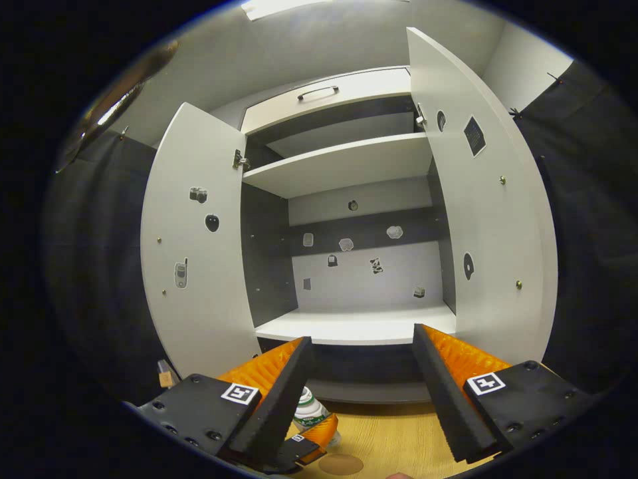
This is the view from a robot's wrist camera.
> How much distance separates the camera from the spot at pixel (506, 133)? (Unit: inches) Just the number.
3.5
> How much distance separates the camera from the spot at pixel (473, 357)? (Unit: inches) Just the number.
2.9
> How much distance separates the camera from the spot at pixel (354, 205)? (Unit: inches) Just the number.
27.6
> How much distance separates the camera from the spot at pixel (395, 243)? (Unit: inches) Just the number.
25.3
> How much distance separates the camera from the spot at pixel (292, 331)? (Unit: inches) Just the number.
19.2
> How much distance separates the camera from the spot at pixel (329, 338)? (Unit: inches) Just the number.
16.3
